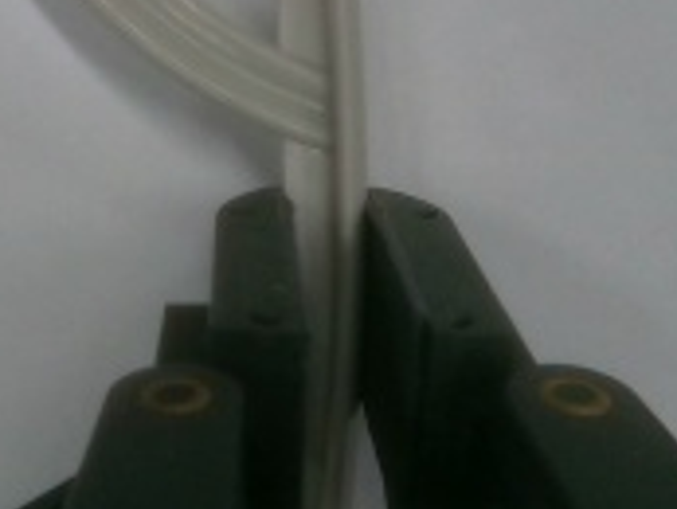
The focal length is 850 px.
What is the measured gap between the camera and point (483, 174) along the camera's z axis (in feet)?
0.383

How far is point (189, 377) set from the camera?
70 mm

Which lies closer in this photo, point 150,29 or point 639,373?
point 150,29

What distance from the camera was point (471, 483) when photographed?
77mm

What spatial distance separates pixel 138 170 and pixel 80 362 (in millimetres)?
27

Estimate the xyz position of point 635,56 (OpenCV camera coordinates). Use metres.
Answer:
(0.040, -0.027, 0.119)

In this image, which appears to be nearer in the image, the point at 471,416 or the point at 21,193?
the point at 471,416

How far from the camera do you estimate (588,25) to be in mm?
118

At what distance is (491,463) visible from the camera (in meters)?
0.075

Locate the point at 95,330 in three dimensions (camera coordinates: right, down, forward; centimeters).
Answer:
(-3.2, 1.0, 11.1)

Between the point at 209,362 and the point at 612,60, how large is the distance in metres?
0.076

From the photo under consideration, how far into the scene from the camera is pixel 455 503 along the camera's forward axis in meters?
0.078

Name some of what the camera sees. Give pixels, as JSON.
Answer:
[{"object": "hanger", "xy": [315, 25]}]

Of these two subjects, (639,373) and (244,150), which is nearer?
(244,150)

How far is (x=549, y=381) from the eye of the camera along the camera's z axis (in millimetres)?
73

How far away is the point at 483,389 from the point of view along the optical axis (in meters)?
0.074
